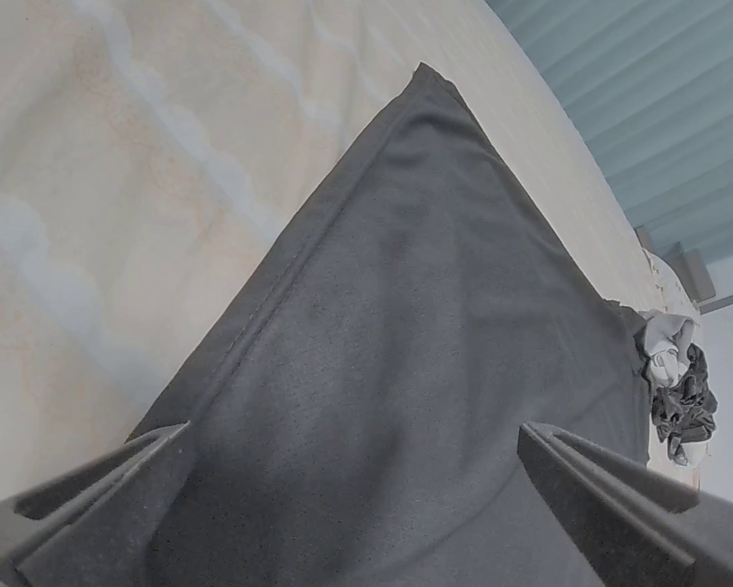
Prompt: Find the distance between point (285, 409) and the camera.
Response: 121 millimetres.

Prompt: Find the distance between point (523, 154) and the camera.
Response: 420 millimetres.

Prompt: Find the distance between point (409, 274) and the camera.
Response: 185 millimetres.

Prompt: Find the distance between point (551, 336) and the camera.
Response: 280 millimetres.

